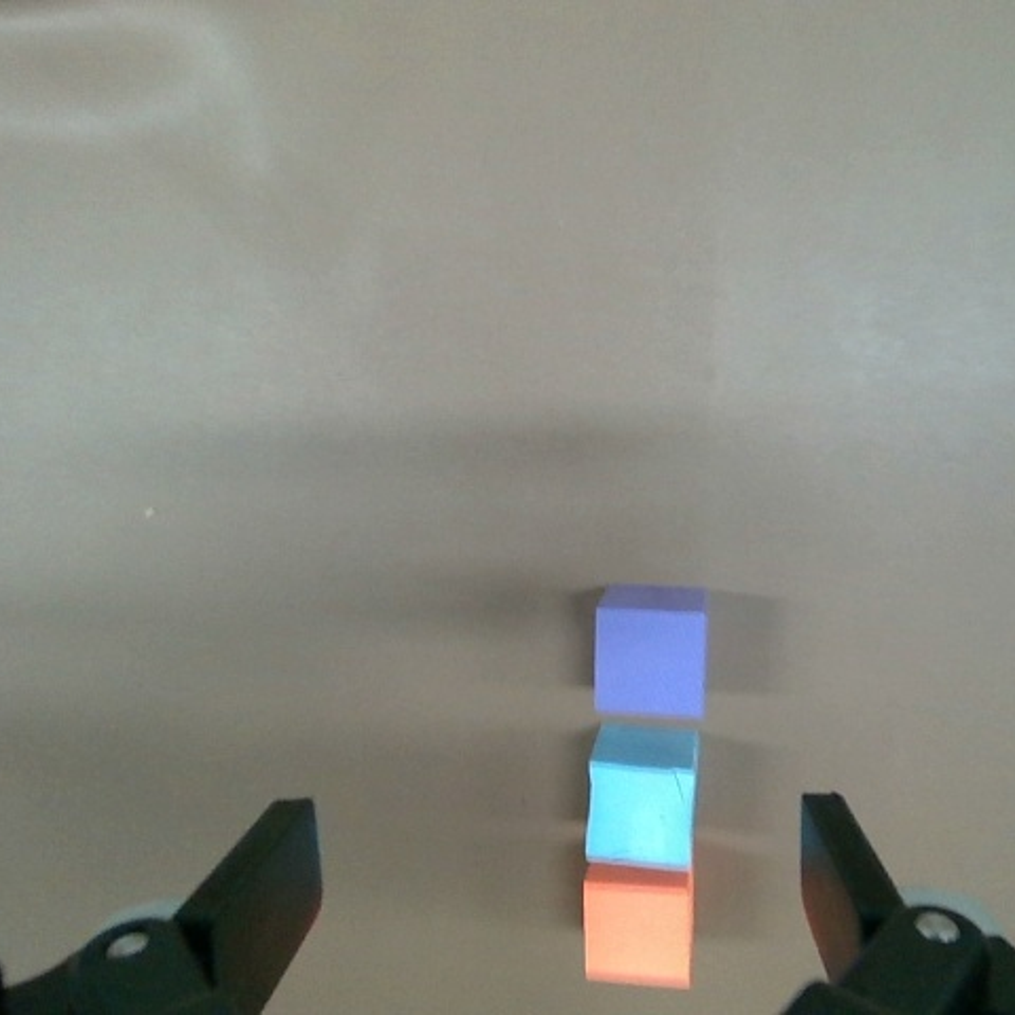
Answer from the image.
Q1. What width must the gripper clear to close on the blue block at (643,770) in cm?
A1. 5.9 cm

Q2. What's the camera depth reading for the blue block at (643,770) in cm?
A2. 46.5 cm

